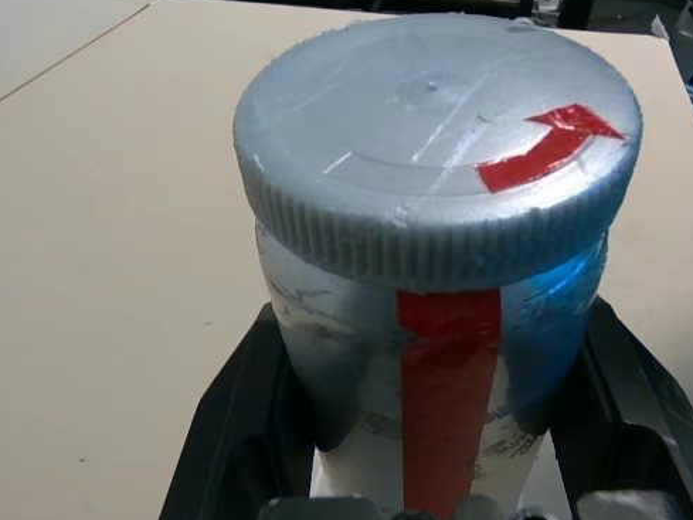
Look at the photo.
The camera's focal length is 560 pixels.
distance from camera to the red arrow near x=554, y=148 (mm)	62
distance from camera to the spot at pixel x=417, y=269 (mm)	60
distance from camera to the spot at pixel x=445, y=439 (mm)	82
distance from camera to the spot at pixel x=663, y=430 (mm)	69
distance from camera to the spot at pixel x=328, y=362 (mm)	80
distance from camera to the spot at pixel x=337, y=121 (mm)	68
